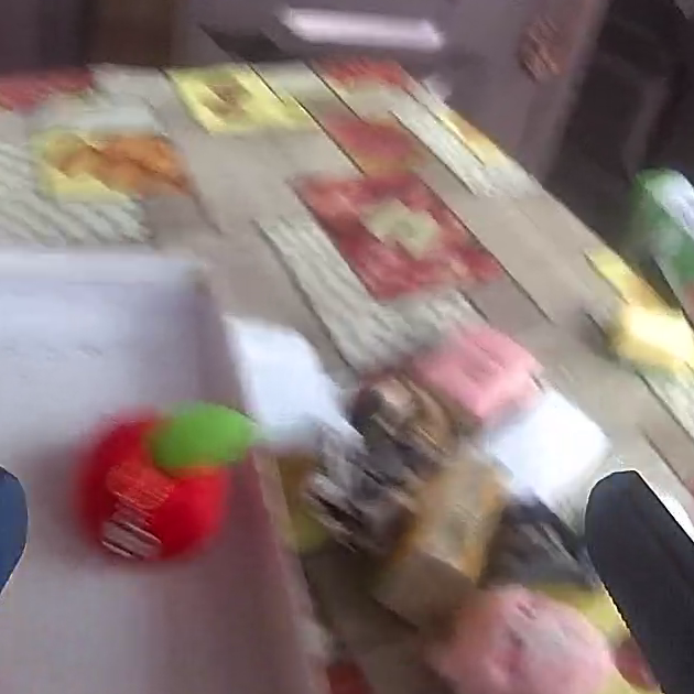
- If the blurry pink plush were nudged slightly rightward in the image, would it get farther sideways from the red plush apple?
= yes
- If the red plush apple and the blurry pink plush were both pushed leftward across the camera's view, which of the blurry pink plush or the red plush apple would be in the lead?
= the red plush apple
